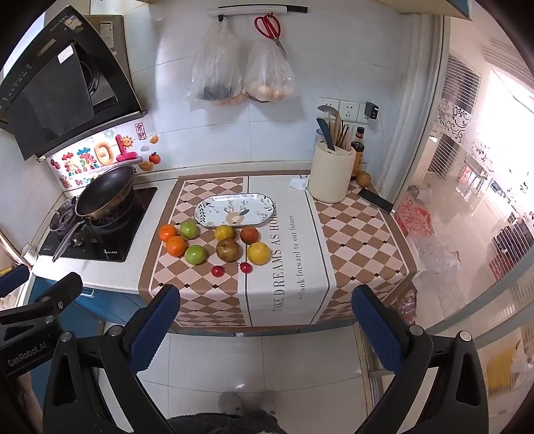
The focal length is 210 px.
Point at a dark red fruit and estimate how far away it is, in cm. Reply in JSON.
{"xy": [217, 270], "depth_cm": 55.0}
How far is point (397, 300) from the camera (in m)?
0.978
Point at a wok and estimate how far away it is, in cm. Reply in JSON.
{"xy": [104, 195], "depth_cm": 70.7}
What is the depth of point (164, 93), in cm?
60.1
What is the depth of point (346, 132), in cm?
61.7
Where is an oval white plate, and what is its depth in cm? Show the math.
Location: (251, 208)
Edges: (194, 212), (274, 208)
Apparent size = √((274 - 194)² + (212 - 208)²) = 80 px
Physical size ≈ 28.2 cm
Distance = focal length · physical size / apparent size = 210 · 28.2 / 80 = 74.0 cm
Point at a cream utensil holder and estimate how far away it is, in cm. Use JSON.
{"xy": [330, 174], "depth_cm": 67.1}
